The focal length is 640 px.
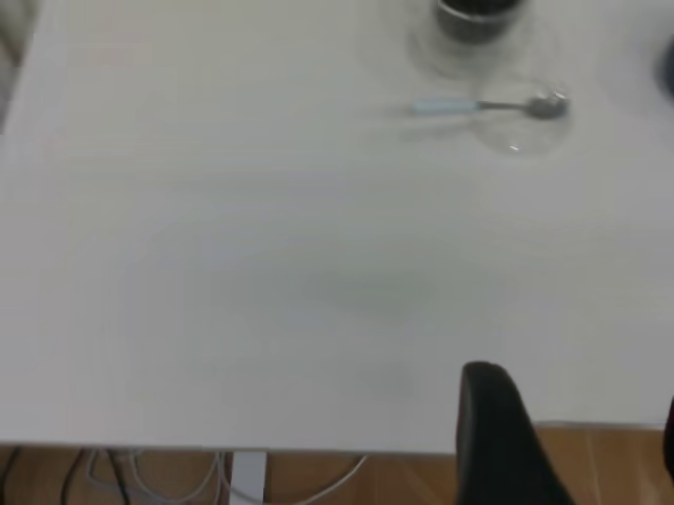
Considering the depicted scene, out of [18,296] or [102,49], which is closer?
[18,296]

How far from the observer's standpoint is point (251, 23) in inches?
24.29

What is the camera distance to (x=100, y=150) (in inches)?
21.95

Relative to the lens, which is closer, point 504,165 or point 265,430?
point 265,430

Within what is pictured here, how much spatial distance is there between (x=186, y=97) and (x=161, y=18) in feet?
0.32

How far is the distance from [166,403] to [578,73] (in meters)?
0.45

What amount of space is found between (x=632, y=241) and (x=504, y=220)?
100 millimetres

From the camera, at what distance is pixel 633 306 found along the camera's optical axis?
49.5 centimetres

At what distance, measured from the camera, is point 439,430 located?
457mm

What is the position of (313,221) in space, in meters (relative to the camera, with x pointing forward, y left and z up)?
(0.528, 0.025, 0.032)

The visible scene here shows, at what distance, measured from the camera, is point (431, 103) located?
0.57 metres

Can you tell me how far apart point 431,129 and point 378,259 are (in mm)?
134

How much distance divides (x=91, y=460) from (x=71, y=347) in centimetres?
96.2

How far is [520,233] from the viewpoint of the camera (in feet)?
1.71

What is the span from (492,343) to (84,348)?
30.4 cm

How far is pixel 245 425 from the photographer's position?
46.0cm

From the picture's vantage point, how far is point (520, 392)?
467 millimetres

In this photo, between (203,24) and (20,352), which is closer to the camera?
(20,352)

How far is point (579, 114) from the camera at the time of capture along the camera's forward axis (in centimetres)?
57.0

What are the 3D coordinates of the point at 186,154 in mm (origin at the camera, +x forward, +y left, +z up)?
(556, 135, 91)

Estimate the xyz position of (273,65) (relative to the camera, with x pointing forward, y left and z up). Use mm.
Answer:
(595, 65, 179)
